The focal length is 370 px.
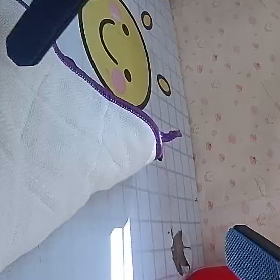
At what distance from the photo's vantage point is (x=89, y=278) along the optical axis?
0.702ft

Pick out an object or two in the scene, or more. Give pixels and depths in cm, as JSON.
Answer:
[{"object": "towel", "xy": [12, 112], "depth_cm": 16.7}]

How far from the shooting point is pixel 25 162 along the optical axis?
0.167 meters

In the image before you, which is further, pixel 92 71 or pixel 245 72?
pixel 245 72

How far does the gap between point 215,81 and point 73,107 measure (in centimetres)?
27.8

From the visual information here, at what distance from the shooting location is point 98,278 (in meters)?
0.223

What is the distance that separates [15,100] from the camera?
0.557 ft

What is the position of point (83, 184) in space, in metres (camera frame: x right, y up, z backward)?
(-0.031, -0.024, -0.202)

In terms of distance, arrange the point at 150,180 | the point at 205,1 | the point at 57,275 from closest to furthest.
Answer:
the point at 57,275
the point at 150,180
the point at 205,1

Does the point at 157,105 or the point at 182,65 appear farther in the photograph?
the point at 182,65

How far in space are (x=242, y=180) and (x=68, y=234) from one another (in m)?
0.249

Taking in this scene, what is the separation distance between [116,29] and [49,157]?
7.06 inches

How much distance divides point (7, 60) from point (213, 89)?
1.029 ft

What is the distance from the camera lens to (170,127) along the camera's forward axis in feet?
1.271

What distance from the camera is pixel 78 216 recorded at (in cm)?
22.0

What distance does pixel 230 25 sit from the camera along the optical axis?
1.461 ft

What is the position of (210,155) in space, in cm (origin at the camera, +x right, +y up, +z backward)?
(8.1, -1.8, -42.9)

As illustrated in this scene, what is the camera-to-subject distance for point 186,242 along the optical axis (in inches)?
14.30
